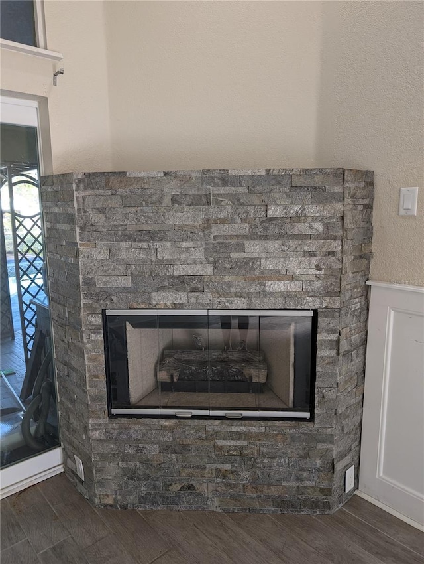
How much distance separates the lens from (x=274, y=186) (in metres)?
1.74

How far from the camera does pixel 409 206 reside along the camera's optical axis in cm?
179

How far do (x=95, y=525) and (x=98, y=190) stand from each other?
5.01 feet

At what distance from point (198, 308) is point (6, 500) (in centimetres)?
143

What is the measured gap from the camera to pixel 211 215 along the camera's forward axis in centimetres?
178

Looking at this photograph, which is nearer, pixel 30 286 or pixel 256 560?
pixel 256 560

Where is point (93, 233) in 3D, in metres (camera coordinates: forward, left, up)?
(1.83, 0.51, 0.21)

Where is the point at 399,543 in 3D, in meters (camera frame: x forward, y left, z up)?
(1.82, -0.81, -1.13)

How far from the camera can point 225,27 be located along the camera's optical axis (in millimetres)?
2141

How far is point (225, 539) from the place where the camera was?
6.09 feet

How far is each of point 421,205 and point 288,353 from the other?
85 cm

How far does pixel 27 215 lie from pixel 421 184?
6.07 ft

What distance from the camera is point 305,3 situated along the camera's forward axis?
2031mm

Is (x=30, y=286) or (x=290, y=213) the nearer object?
(x=290, y=213)

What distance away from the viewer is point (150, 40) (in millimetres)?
2248

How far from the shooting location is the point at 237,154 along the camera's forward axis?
221 cm

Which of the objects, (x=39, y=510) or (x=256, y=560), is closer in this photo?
(x=256, y=560)

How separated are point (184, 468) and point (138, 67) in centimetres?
208

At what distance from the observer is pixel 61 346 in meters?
2.15

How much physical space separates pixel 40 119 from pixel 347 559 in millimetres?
2467

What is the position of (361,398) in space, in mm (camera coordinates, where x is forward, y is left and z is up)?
(2053, -728, -567)
